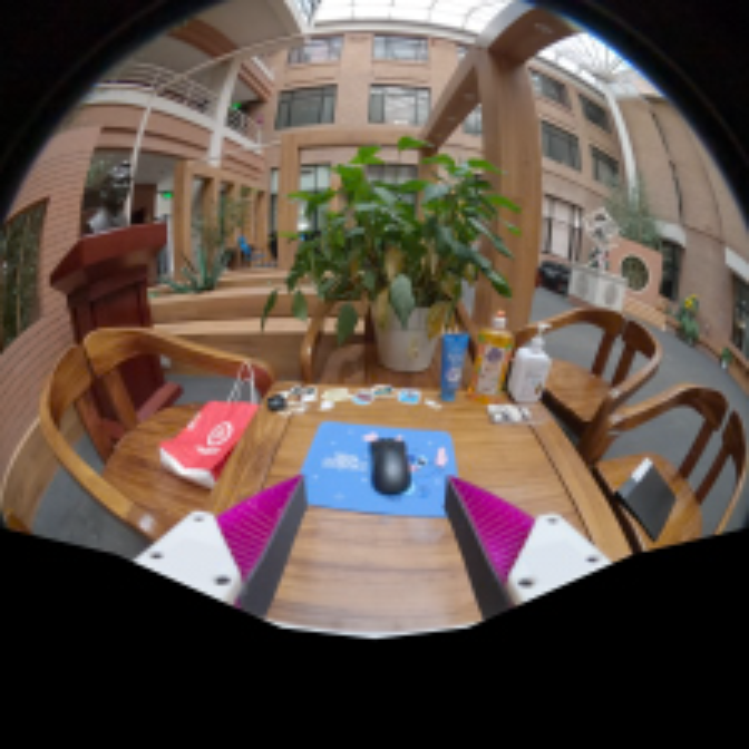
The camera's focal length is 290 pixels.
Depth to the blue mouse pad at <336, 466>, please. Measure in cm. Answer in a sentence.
The scene depth at the blue mouse pad at <336, 466> is 46.7 centimeters.
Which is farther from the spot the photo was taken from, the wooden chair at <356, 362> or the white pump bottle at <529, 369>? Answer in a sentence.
Of the wooden chair at <356, 362> and the white pump bottle at <529, 369>, the one with the larger depth is the wooden chair.
